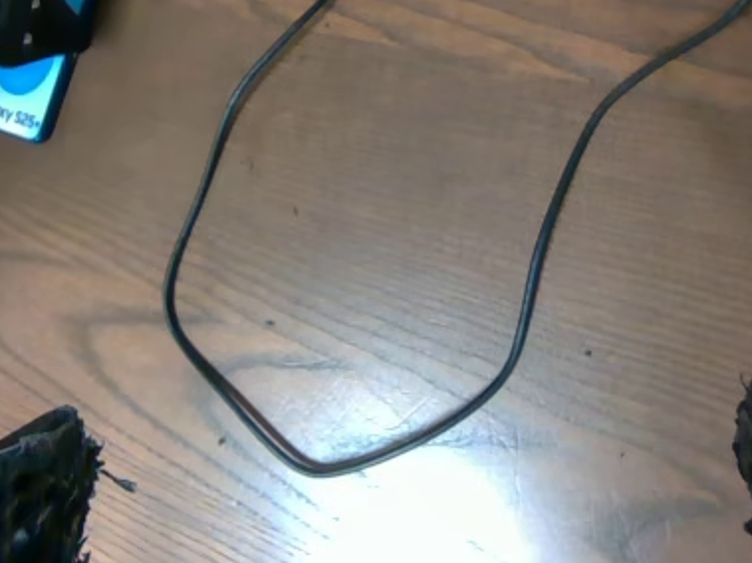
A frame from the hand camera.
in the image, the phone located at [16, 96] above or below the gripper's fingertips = above
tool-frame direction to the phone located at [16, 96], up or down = down
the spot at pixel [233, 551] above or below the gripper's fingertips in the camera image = below
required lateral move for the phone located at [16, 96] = left
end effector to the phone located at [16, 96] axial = 35.2 cm
